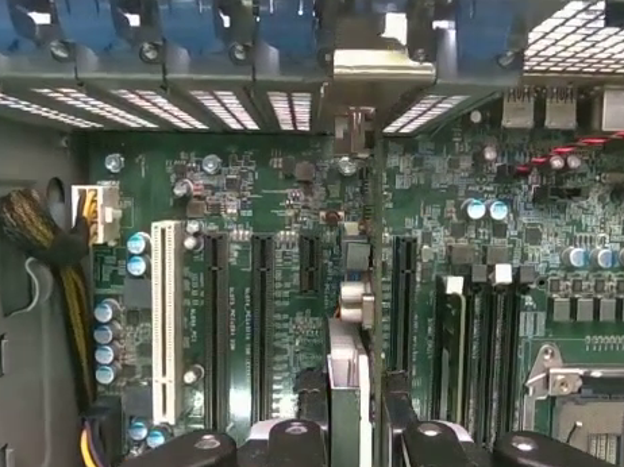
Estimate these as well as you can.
Q1. Where in the image can you see the processor socket? Don't guess: give "N/A" if it isn't shown.
A1. <605, 402>

Q2. How far apart are pixel <404, 119> and pixel <118, 22> in real space, point to point, in cm? Round it.
A2. 10 centimetres.

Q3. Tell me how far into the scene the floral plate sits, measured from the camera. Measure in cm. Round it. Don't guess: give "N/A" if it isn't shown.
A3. N/A

Q4. Estimate how far from the lens the green motherboard seen at <281, 186> is. Measure in cm. Round it. Don't guess: give "N/A" if it isn't shown.
A4. 23 centimetres.

Q5. Give me the depth of pixel <8, 267>. Measure in cm. Round it.
A5. 18 centimetres.

